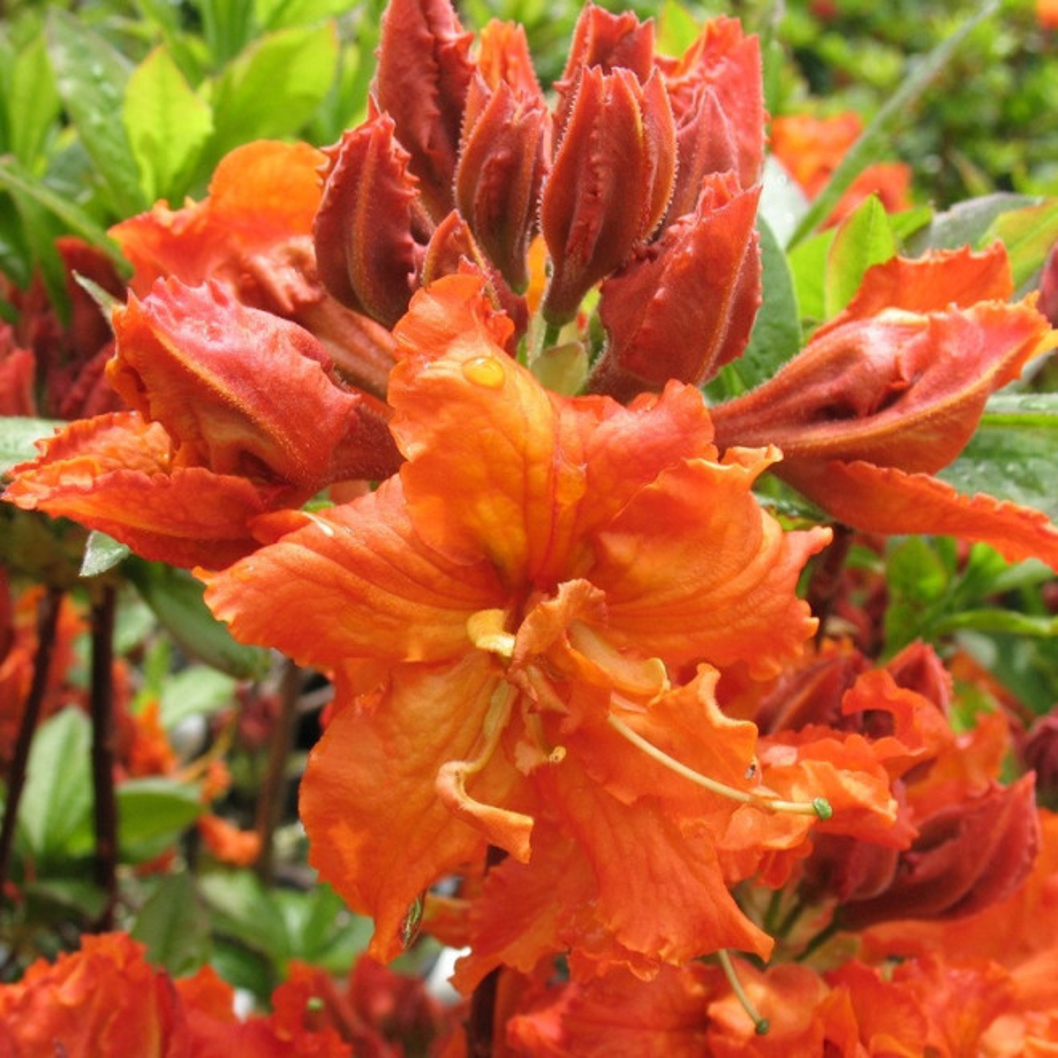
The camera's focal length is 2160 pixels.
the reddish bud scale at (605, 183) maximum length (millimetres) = 24
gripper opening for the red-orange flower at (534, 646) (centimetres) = 6.1
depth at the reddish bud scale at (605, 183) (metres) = 0.200
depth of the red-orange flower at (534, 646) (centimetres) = 18.7
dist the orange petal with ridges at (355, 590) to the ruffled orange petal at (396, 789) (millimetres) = 18
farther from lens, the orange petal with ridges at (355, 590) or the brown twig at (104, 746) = brown twig
